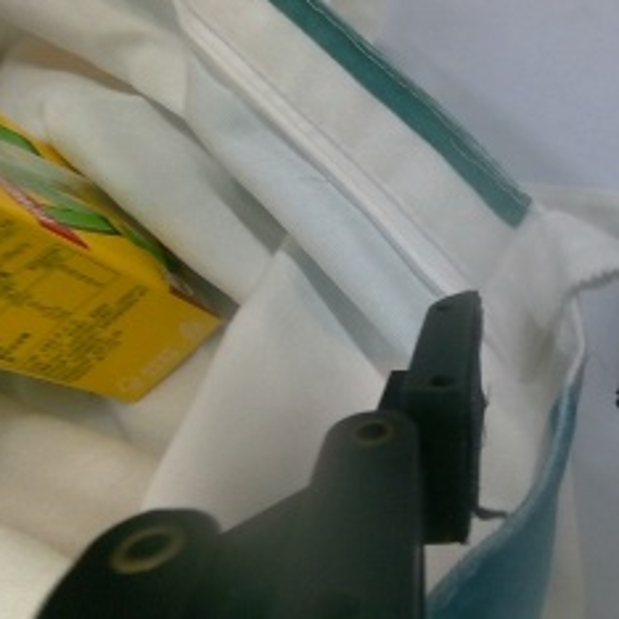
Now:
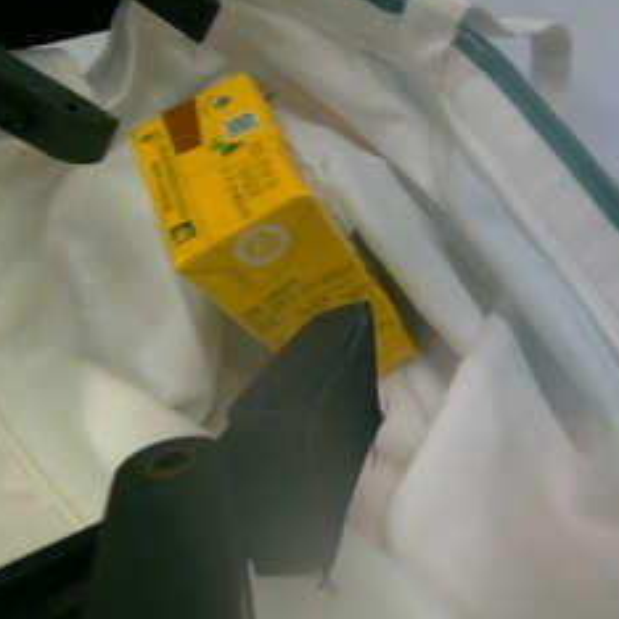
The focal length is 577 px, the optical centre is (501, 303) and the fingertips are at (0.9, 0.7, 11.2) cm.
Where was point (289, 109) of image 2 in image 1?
[23, 61]
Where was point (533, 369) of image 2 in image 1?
[331, 308]
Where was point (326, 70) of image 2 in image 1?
out of view
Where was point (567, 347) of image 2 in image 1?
[348, 269]
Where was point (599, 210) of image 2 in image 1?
[364, 88]
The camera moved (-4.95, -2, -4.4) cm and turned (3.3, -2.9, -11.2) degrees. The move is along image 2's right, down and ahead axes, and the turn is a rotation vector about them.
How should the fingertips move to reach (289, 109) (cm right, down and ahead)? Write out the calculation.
Same point in image 1: (23, 61)
Lens distortion: small
Without the rotation = (23, 61) rotated by (-3.3, 2.9, 11.2) degrees = (130, 28)
Parallax in x = 130 - 289 = -159 px
Pixels from centre = 130 - 501 = -371 px
Depth = (focal length * move right - pixels from centre * move ahead) / parallax = (577 * (-4.95) - (-371) * (-4.4)) / (-159) = (-2856.15 - 1632.4) / (-159) = -4488.55 / (-159) = 28.2 cm
Right of the camera = (x - centre x) * depth / focal length = (289 - 501) * 28.2 / 577 = -10.4 cm
Down from the camera = (y - centre y) * depth / focal length = (109 - 303) * 28.2 / 577 = -9.5 cm
Offset = (right, down, depth) - fingertips = (-10.4, -9.5, 28.2) - (0.9, 0.7, 11.2) = (-11.3, -10.2, 17.0) cm
Between the fingers? no
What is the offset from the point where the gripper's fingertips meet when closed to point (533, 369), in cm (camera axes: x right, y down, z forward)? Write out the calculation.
Same point in image 1: (331, 308)
Lens distortion: small
Without the rotation = (331, 308) rotated by (-3.3, 2.9, 11.2) degrees = (361, 311)
Parallax in x = 361 - 533 = -172 px
Pixels from centre = 361 - 501 = -140 px
Depth = (focal length * move right - pixels from centre * move ahead) / parallax = (577 * (-4.95) - (-140) * (-4.4)) / (-172) = (-2856.15 - 616) / (-172) = -3472.15 / (-172) = 20.2 cm
Right of the camera = (x - centre x) * depth / focal length = (533 - 501) * 20.2 / 577 = 1.1 cm
Down from the camera = (y - centre y) * depth / focal length = (369 - 303) * 20.2 / 577 = 2.3 cm
Offset = (right, down, depth) - fingertips = (1.1, 2.3, 20.2) - (0.9, 0.7, 11.2) = (0.2, 1.6, 9.0) cm
Between the fingers? no
